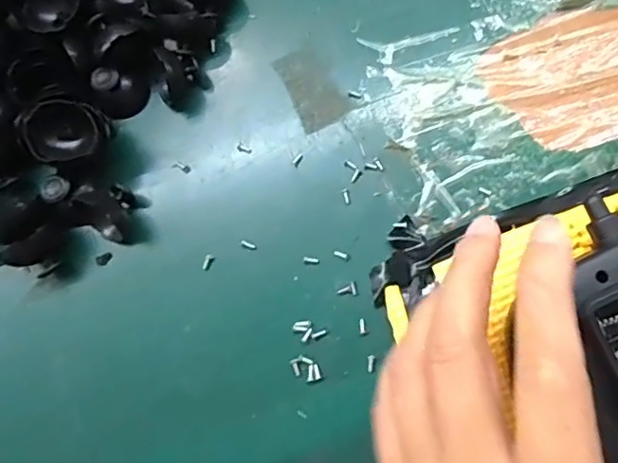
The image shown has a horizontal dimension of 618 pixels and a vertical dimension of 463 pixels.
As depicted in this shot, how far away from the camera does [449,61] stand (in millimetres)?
262

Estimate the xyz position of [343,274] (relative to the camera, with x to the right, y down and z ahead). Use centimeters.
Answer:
(1.7, 1.9, 25.4)

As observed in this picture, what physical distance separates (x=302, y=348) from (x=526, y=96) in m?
0.159

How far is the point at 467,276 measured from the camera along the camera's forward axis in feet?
0.549

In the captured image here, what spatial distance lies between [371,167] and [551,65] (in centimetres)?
10.6

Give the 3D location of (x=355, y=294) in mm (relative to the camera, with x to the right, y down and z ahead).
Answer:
(22, 28, 252)

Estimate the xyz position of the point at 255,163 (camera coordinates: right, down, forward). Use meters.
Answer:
(-0.025, -0.034, 0.272)

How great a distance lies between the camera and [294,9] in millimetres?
285

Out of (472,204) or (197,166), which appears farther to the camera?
(197,166)

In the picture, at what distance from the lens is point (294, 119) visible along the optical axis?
0.272 m

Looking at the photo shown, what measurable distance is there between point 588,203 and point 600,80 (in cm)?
8.6

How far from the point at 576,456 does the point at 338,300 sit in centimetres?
13.3

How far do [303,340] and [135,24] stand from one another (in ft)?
0.547

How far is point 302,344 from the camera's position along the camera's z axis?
0.820ft

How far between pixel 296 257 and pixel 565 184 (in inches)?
5.14

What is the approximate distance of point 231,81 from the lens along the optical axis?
0.927 feet

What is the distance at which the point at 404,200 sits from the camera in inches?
10.06

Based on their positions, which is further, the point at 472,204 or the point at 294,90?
the point at 294,90

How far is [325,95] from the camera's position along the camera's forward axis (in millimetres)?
271

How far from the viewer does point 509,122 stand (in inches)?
9.90
